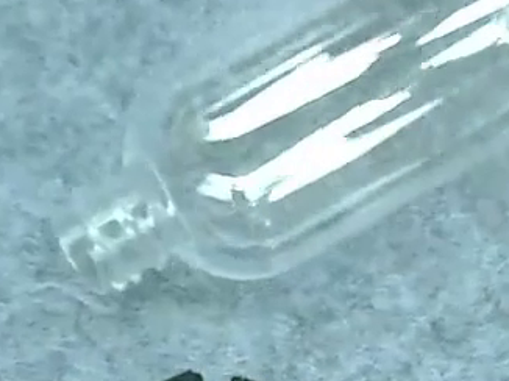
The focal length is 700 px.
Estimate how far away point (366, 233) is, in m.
0.150
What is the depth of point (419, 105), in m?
0.144
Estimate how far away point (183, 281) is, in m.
0.146
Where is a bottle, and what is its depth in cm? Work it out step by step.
Pixel: (275, 156)
Edge pixels: (342, 5), (439, 184)
Span in the image = √((439 - 342)² + (184 - 5)²) = 204 px
True span ≈ 4.2 cm
Depth = focal length · true span / span in the image = 700 · 4.2 / 204 = 14.4 cm
